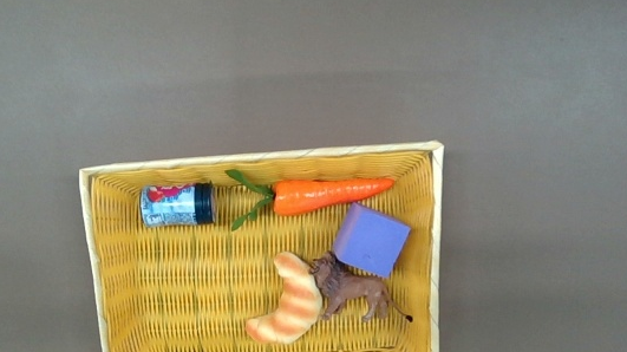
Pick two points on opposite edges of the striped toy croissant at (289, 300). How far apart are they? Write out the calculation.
Actual span ≈ 10.2 cm
Opposite edges: (272, 341), (306, 264)
Span in the image = √((306 − 272)² + (341 − 264)²) = 84 px
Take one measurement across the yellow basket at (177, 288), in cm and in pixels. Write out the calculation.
Actual span ≈ 38.5 cm
Opposite edges: (96, 293), (437, 268)
Span in the image = √((437 − 96)² + (293 − 268)²) = 342 px
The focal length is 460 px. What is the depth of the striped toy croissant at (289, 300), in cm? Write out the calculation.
Depth = focal length × actual span / span in the image = 460 × 10.2 / 84 = 55.9 cm
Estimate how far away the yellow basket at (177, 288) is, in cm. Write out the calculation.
Depth = focal length × actual span / span in the image = 460 × 38.5 / 342 = 51.8 cm
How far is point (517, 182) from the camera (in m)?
0.55
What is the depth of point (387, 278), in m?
0.56
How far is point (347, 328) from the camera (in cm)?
57.6
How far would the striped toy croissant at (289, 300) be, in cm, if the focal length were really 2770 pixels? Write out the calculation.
Depth = focal length × actual span / span in the image = 2770 × 10.2 / 84 = 336.4 cm
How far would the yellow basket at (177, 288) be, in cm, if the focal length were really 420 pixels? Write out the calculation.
Depth = focal length × actual span / span in the image = 420 × 38.5 / 342 = 47.3 cm
